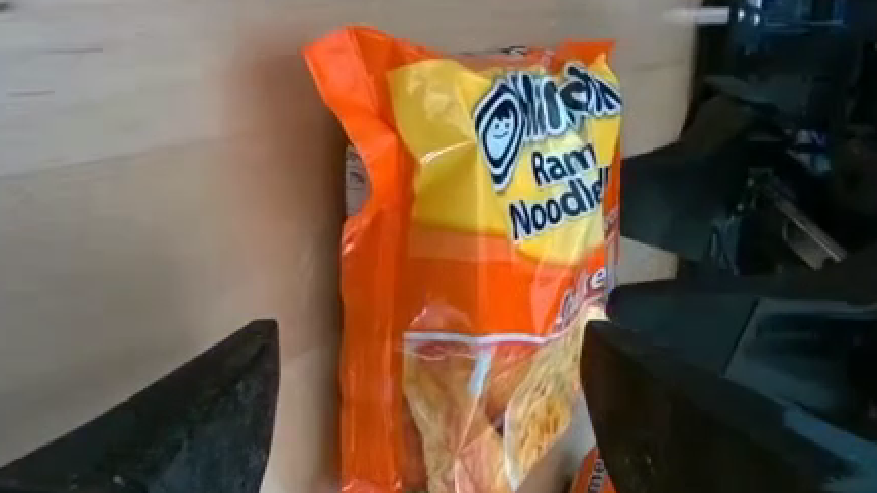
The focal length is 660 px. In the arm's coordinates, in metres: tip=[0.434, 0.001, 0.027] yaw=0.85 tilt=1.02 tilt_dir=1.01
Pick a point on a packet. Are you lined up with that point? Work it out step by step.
Packet: at (473, 265)
Spot straight below the gripper: (290, 314)
Error right in the picture: about 0.016 m
Error up in the picture: about 0.011 m
Picture right, in the arm's axes = (cos(yaw), sin(yaw)) = (cos(0.85), sin(0.85)) = (0.660, 0.751)
Picture up, in the arm's axes = (-sin(yaw), cos(yaw)) = (-0.751, 0.660)
Move = error right * picture right + error up * picture up = 0.016 * (0.660, 0.751) + 0.011 * (-0.751, 0.660) = (0.002, 0.019) m
Goal = tip + move = (0.434, 0.001) + (0.002, 0.019) = (0.436, 0.020) m
Length of the move = sqrt(0.002^2 + 0.019^2) = 0.019 m
Lined up (within 0.02 m)? 0.019 < 0.02, so yes
